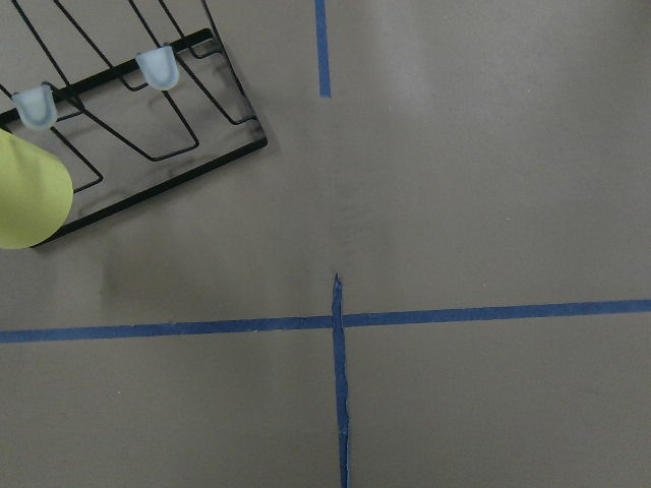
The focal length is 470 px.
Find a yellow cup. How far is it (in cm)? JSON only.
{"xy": [35, 180], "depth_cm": 29.7}
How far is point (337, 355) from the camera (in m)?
0.37
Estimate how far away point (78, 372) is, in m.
0.38
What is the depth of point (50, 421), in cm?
36.9
